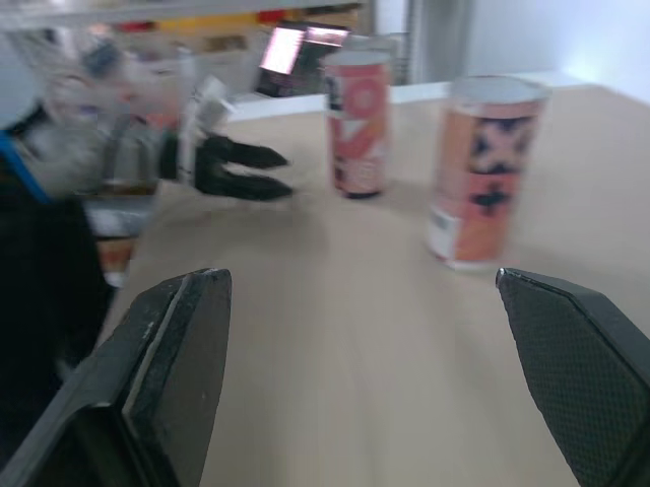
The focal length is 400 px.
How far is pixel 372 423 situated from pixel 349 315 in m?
0.08

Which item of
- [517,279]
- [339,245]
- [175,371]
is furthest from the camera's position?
[339,245]

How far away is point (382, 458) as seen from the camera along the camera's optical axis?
0.20 m

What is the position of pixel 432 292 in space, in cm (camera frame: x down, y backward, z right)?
(3.6, -29.7, 7.9)

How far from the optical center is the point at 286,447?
21.0cm

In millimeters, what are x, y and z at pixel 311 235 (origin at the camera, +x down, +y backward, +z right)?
(-8, -363, -15)

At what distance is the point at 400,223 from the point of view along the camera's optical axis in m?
0.37

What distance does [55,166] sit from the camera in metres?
0.36

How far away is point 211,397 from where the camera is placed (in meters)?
0.08

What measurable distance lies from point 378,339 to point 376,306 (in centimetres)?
3.0

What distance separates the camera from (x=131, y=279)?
33.5 cm

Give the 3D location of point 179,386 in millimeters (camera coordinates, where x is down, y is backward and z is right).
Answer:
(22, -61, -23)

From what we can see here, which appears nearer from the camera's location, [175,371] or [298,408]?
[175,371]

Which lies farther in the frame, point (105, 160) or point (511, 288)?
point (105, 160)

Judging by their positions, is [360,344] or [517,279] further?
[360,344]

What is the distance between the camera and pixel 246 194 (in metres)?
0.41

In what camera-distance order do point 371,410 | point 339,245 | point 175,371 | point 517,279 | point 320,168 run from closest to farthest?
1. point 175,371
2. point 517,279
3. point 371,410
4. point 339,245
5. point 320,168

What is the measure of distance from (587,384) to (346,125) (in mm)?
349

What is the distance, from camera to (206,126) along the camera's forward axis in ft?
1.35

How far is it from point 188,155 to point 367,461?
323mm

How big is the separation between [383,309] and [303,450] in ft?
0.37

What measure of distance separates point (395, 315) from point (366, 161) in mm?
181

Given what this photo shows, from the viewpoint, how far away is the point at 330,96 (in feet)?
1.24
